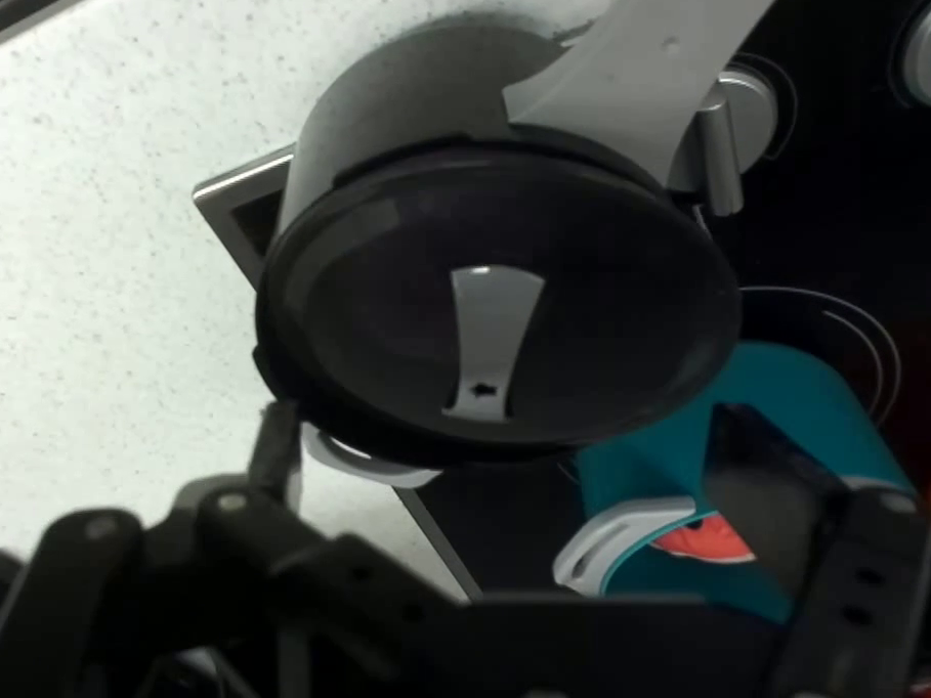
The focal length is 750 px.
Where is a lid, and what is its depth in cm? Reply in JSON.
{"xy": [500, 295], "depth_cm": 16.2}
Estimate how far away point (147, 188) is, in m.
0.269
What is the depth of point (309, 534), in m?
0.105
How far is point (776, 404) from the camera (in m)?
0.257
